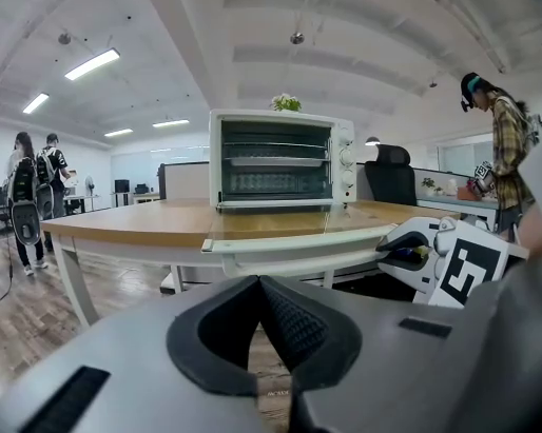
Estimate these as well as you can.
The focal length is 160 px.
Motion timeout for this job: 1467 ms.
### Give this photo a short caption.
Gripper facing a table in a bright workspace

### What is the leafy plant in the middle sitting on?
On top of the toaster oven

### Tell me the distance between the camera and the spot at pixel 247,179. (in meters)
Roughly 0.61 m.

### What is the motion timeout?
The motion timeout is 1467 ms.

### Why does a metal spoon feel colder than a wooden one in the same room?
Metal conducts heat away from your hand faster than wood does.

### What's the spatial distance between the toaster oven @ 283,161 and the spot at pixel 247,179 in meters?
Roughly 0.23 m.

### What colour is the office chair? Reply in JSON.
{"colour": "black"}

